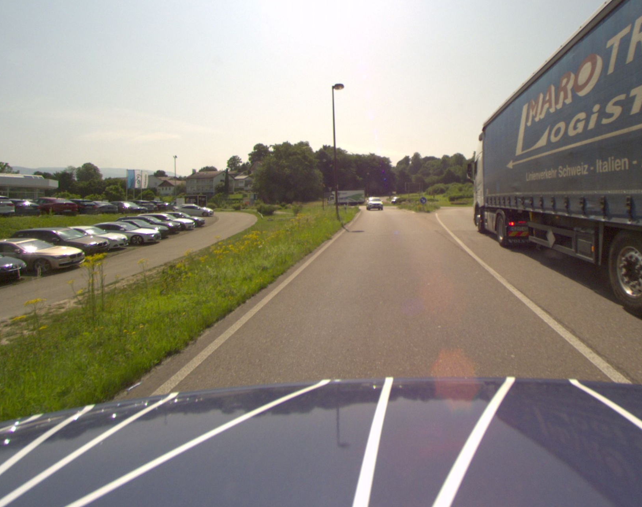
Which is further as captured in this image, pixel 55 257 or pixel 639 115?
pixel 55 257

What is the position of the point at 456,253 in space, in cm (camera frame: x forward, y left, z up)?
(940, -376, -4)

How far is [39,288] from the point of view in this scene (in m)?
17.3

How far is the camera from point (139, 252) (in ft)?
82.6

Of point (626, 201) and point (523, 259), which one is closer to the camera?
point (626, 201)

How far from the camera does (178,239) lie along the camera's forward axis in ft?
99.3

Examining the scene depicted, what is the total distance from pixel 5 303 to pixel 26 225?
1484 centimetres

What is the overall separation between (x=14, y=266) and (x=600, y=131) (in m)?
22.0

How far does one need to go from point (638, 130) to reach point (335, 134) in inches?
737

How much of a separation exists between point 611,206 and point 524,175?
345 centimetres

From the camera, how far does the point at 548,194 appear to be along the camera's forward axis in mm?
5781

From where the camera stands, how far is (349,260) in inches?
370

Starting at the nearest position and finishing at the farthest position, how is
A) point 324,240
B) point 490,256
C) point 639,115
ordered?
point 639,115 < point 490,256 < point 324,240

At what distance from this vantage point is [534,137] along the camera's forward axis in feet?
20.6

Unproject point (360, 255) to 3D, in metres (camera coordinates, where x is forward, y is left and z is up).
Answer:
(10.08, -1.19, -0.05)

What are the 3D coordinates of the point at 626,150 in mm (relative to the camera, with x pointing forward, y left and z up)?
(3426, -3520, 1143)

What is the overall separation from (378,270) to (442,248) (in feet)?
11.0

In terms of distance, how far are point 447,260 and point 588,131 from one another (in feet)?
15.5

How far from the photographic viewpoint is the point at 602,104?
3.83 m

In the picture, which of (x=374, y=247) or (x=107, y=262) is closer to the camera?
(x=374, y=247)

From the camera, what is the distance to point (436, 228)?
16264 millimetres

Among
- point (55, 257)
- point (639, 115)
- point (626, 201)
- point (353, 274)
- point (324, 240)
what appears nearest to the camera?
point (639, 115)

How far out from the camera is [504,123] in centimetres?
829
